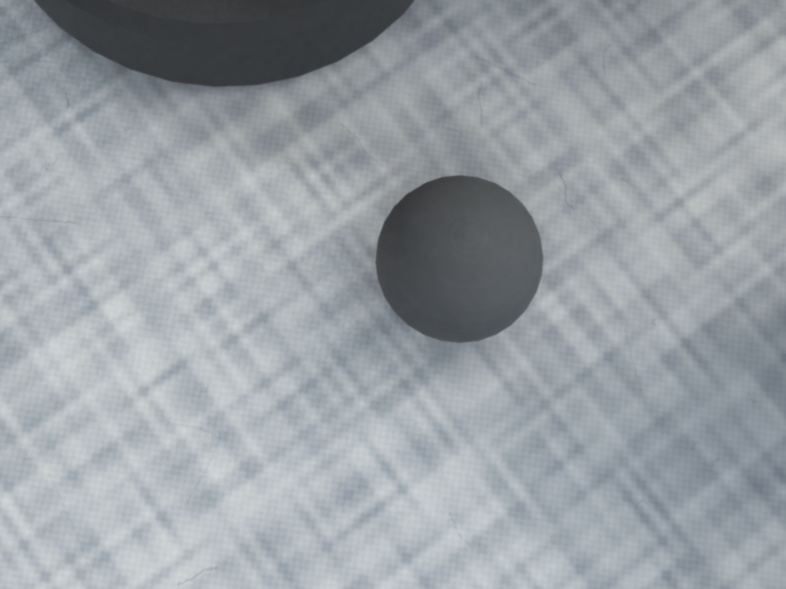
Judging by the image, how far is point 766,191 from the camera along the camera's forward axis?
1.171 feet

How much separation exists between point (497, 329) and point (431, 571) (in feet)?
0.215

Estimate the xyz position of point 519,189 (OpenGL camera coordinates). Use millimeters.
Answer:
(35, 29, -353)

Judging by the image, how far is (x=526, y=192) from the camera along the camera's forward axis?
0.352 metres

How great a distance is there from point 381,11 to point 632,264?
3.83 inches

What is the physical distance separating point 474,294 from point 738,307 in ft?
0.284

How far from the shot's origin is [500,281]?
306 millimetres

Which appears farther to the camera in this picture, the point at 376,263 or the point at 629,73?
the point at 629,73

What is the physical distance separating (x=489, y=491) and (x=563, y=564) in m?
0.027

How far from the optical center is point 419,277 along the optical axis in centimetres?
30.6

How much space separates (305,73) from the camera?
0.352 m

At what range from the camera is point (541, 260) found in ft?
1.042

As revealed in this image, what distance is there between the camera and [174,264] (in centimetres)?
34.1

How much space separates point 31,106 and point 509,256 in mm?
142

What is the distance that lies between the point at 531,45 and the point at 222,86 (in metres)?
0.089

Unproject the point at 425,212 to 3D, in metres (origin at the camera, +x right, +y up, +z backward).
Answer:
(0.008, 0.020, -0.308)

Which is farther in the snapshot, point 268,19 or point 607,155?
point 607,155

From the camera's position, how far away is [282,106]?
35.4 centimetres

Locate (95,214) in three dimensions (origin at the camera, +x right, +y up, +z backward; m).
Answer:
(-0.081, 0.022, -0.343)

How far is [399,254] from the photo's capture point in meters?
0.309
